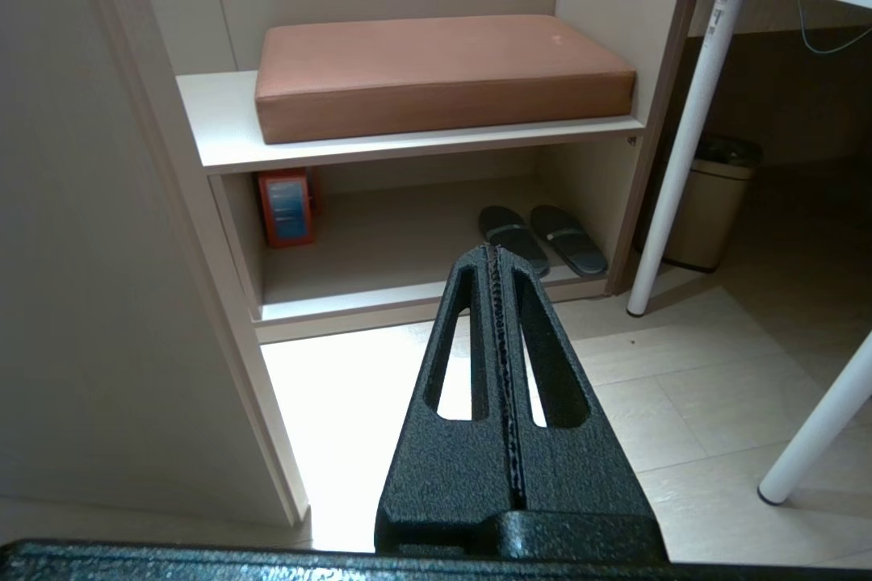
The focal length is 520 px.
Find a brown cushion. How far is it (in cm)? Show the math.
Pixel: (378, 77)
Edges: (256, 86), (619, 57)
Size in pixels = sqrt((619 - 256)^2 + (86 - 57)^2) = 364 px
Real size: about 68.9 cm
Distance from the camera = focal length * real size / size in pixels = 520 * 68.9 / 364 = 98.4 cm
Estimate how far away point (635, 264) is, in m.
1.34
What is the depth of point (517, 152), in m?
1.53
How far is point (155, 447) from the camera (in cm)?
71.8
